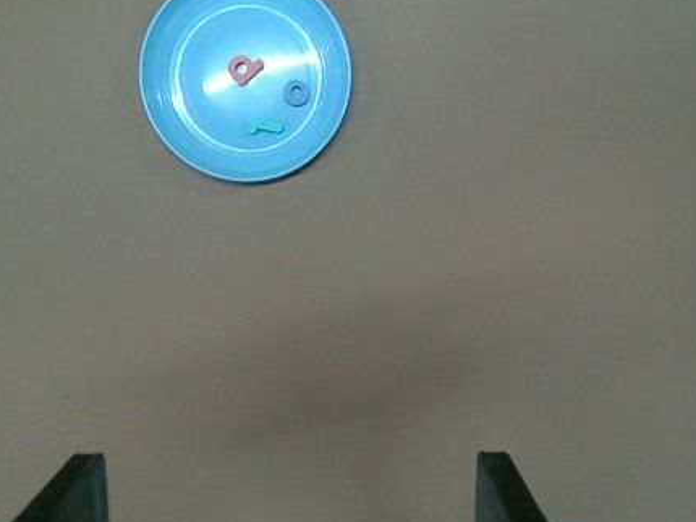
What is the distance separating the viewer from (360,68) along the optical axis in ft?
1.984

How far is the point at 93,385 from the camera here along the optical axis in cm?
63.6

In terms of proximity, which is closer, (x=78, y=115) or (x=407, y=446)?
(x=78, y=115)

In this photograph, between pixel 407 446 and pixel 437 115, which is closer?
pixel 437 115

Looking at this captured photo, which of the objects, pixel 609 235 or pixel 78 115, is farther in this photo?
pixel 609 235

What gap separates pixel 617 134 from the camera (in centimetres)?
63.1

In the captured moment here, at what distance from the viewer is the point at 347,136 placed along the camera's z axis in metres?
0.614

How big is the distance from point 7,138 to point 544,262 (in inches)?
21.56

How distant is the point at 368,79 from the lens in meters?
0.607

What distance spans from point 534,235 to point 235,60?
13.57 inches

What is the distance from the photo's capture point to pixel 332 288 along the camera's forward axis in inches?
25.02

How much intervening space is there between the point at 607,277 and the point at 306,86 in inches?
14.30

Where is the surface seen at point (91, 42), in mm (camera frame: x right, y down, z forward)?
(-247, -210, 584)

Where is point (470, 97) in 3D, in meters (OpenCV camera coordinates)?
(0.121, -0.162, 0.616)

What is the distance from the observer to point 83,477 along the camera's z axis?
13.8cm

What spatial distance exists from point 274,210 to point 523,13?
0.313 meters

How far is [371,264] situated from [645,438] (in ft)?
1.150

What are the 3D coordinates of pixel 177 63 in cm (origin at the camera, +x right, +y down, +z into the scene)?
(-16.3, -18.9, 58.6)

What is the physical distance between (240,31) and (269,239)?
204mm

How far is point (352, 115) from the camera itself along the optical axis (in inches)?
24.05

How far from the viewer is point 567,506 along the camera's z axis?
0.689 m
